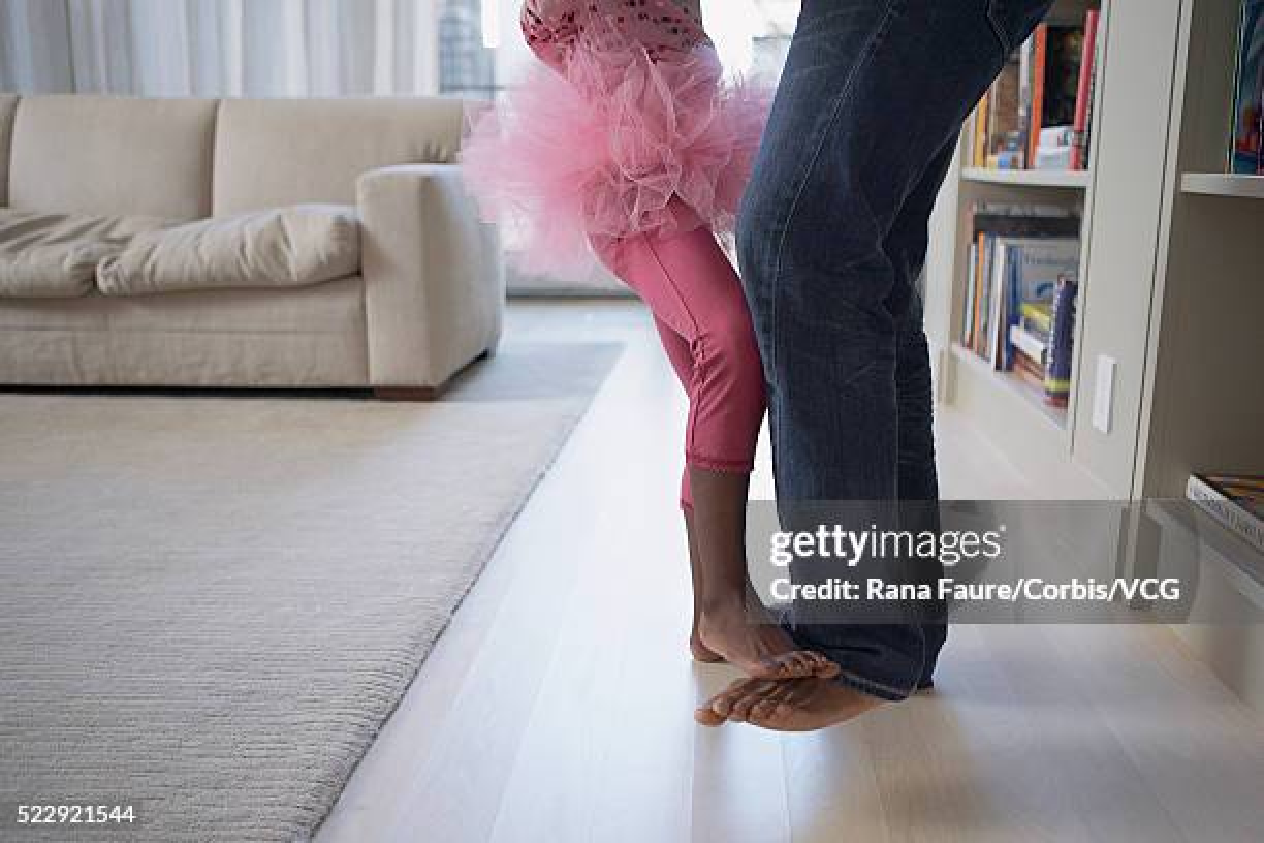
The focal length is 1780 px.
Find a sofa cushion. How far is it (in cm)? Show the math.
Position in the image: (238, 253)
Opposite edges: (98, 271), (358, 236)
Apparent size = √((358 - 98)² + (271 - 236)²) = 262 px
True size ≈ 67.4 cm
Depth = focal length × true size / apparent size = 1780 × 67.4 / 262 = 457.9 cm
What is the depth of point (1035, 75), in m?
3.916
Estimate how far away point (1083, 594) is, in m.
3.041
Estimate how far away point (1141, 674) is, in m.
2.714
